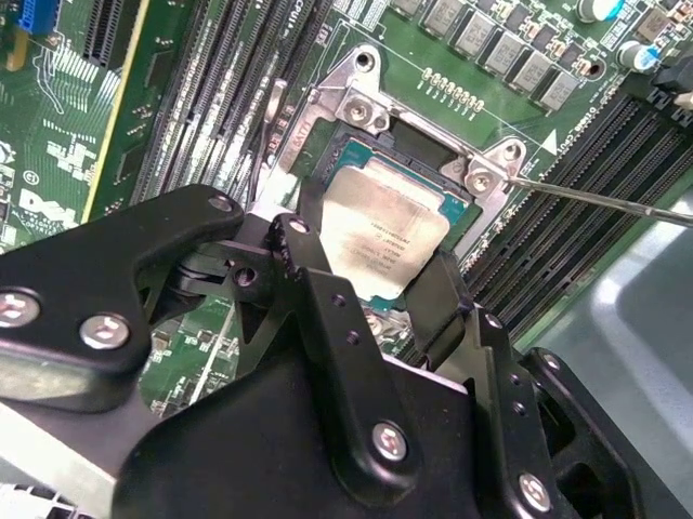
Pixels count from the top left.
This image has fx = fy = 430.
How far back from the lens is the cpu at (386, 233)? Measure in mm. approximately 149 mm
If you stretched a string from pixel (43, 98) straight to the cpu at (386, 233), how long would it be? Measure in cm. approximately 11.9 cm
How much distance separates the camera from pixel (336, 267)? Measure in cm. approximately 15.7 cm
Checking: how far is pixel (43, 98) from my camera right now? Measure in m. approximately 0.135 m
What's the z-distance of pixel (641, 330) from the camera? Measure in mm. approximately 146 mm
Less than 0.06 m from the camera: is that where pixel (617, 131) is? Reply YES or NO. NO
